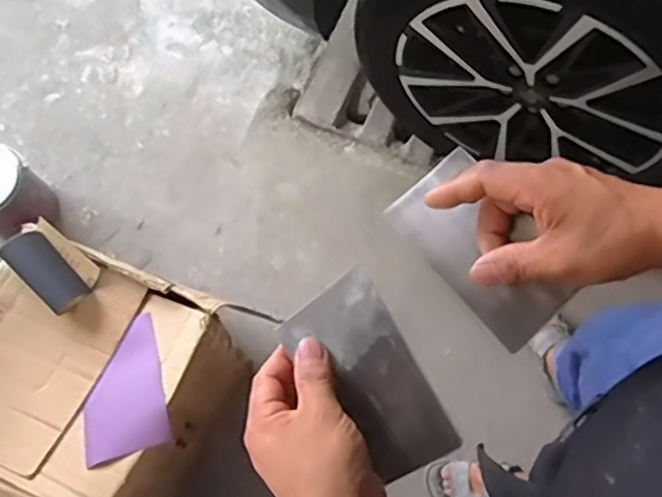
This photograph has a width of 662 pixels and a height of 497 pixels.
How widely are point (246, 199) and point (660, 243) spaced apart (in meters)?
1.258

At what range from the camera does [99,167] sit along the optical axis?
62.99 inches

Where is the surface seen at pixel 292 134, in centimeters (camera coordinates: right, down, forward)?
(-8.9, -27.4, 158.5)

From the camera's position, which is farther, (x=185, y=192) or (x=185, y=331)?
(x=185, y=192)

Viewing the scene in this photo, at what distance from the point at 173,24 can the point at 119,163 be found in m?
0.399

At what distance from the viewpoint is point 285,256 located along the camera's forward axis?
1.499 meters

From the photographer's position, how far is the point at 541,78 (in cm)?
112.3

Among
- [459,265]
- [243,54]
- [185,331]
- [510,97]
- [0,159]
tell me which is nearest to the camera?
[459,265]

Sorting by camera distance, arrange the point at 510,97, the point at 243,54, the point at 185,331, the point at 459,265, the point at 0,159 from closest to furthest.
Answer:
the point at 459,265
the point at 185,331
the point at 510,97
the point at 0,159
the point at 243,54

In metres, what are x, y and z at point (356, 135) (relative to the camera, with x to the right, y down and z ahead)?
(0.065, -0.271, 1.561)

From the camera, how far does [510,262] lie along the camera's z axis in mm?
382

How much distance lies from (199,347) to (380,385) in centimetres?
69.8

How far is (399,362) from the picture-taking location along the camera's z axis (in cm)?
41.1

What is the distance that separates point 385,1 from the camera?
1.090 m

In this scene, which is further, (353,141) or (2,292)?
(353,141)

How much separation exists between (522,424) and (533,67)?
2.245ft

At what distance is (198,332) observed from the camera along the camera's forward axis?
3.509ft

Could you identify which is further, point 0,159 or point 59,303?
point 0,159

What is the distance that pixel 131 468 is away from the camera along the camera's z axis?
1005 millimetres

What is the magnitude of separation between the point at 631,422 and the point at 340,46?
4.627ft

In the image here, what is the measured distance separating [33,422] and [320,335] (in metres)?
0.841

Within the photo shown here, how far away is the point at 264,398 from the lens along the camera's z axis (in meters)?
0.405

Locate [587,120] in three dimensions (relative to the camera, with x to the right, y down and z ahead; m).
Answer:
(0.472, -0.235, 1.154)
